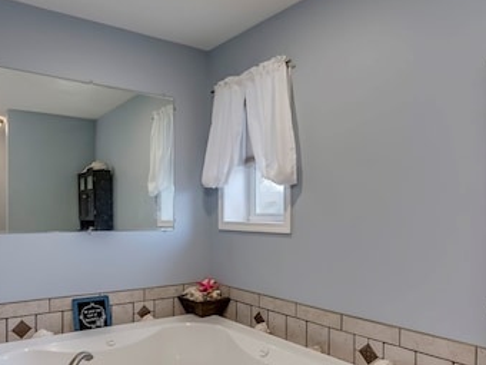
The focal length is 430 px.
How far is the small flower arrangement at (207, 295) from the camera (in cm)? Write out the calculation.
Endpoints: (177, 298), (230, 298)
Real span ≈ 35.6 cm
Span in the image = 230 − 177 = 53 px
Distance = focal length × real span / span in the image = 430 × 35.6 / 53 = 288.8 cm
